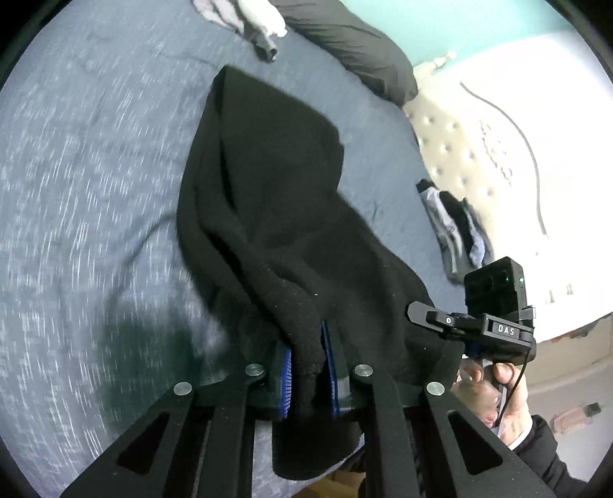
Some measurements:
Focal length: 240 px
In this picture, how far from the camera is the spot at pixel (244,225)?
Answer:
190 mm.
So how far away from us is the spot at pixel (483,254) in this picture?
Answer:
586 mm.
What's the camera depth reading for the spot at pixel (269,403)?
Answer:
63 mm.
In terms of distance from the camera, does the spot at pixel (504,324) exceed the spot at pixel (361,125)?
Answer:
No.
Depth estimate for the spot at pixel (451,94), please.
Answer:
852 mm.
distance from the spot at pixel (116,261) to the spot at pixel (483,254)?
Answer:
824 mm.
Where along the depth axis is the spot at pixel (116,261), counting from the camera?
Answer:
130 mm.
